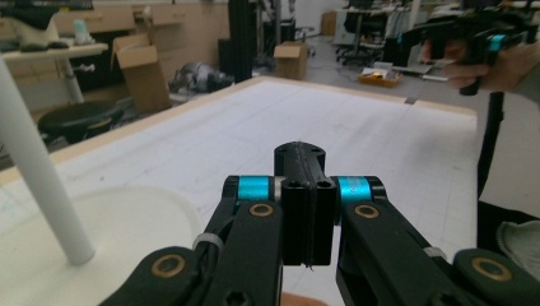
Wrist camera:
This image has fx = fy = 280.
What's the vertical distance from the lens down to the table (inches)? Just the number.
7.9
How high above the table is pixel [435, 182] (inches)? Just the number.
0.0
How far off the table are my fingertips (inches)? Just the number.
5.5
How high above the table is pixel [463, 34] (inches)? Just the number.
6.5
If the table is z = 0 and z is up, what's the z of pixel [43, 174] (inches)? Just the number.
3.8
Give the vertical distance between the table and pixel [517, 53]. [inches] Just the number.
5.7
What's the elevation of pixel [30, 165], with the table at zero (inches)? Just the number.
4.2
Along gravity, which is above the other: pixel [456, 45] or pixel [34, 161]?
pixel [456, 45]
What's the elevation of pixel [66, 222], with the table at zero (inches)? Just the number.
2.0
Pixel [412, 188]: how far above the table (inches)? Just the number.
0.0
